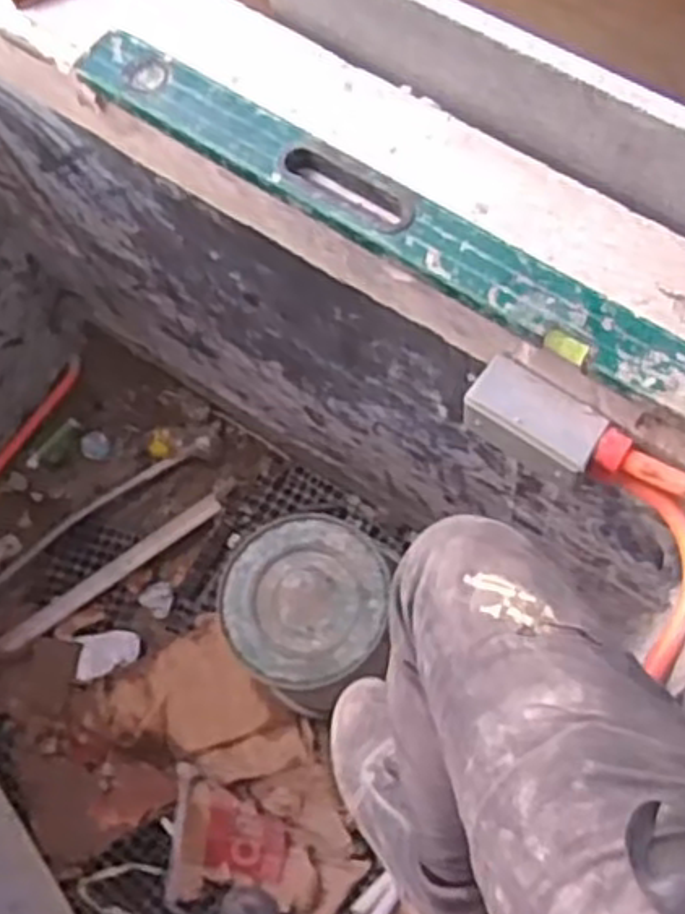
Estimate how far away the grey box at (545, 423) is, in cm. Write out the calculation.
Opposite edges: (467, 389), (590, 464)
Physical size ≈ 12.1 cm
Size in pixels = sqrt((590 - 467)^2 + (464 - 389)^2) = 144 px
Focal length ≈ 970 px
Distance from the camera = focal length * physical size / size in pixels = 970 * 12.1 / 144 = 81.5 cm
